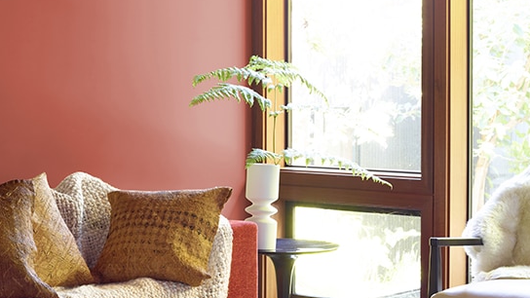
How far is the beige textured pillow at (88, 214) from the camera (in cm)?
430.9
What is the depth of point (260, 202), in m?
4.832
